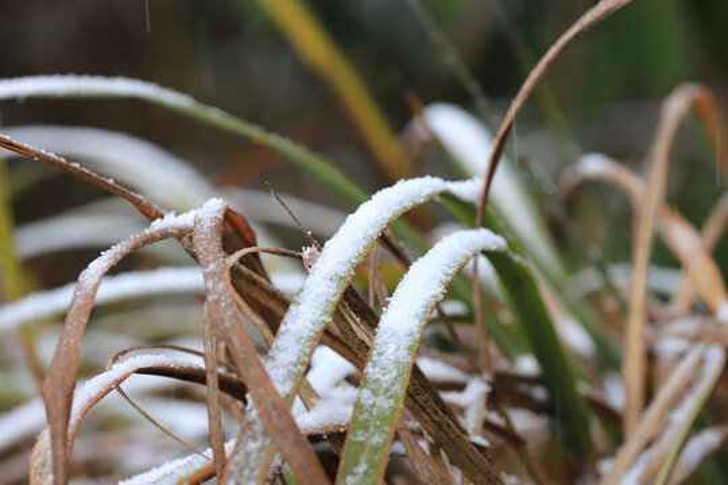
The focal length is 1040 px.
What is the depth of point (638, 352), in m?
0.50
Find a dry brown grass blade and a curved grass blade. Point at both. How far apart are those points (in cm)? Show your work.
Dry brown grass blade: pixel (213, 395), depth: about 31.3 cm
Curved grass blade: pixel (541, 334), depth: about 45.2 cm
Difference in the image plane: about 12.3 cm
Depth difference = 45.2 - 31.3 = 13.9 cm
Distance = sqrt(difference in the image plane^2 + depth difference^2) = sqrt(12.3^2 + 13.9^2) = 18.6 cm
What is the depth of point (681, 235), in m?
0.57
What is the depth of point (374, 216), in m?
0.33
